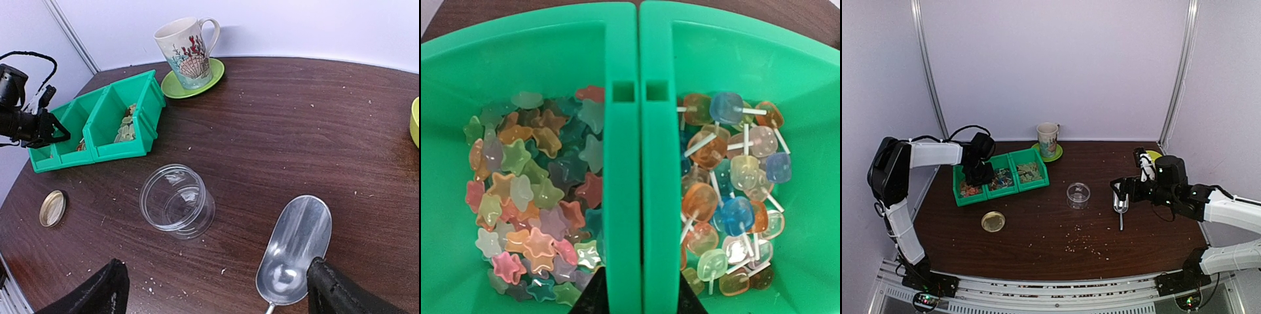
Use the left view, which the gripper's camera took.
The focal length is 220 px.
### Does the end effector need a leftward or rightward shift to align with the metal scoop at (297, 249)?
Right.

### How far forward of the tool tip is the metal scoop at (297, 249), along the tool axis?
Something like 0.080 meters.

